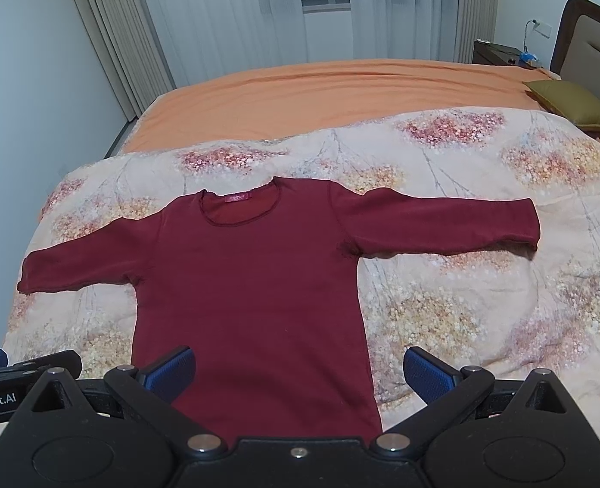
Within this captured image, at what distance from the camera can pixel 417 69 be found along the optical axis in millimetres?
1193

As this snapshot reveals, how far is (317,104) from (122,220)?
756mm

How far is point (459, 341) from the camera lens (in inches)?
16.42

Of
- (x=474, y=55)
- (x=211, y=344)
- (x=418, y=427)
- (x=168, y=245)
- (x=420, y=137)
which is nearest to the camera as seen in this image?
(x=418, y=427)

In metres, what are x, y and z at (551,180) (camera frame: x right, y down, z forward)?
(0.544, -0.152, 0.535)

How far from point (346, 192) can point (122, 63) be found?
2.378 metres

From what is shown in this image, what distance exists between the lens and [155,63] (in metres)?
2.014

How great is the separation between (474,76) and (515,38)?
1146 millimetres

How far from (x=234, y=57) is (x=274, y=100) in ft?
4.702

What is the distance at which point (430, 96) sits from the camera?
3.401ft

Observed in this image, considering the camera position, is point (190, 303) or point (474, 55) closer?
point (190, 303)

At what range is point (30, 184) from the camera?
1.270 metres

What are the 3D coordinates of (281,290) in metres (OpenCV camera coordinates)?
(-0.030, 0.073, 0.508)

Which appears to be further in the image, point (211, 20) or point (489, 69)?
point (211, 20)

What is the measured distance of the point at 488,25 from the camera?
1.792m

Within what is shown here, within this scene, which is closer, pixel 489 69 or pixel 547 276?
pixel 547 276

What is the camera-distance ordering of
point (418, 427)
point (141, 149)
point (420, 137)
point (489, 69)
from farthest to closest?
point (489, 69) → point (141, 149) → point (420, 137) → point (418, 427)

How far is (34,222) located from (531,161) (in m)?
2.071

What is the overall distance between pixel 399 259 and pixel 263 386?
0.960 ft

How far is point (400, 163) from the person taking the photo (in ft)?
2.149

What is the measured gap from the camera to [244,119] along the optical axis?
3.417ft

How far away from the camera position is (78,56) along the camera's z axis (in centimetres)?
158.6

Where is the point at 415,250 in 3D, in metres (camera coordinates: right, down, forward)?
(0.193, 0.008, 0.514)
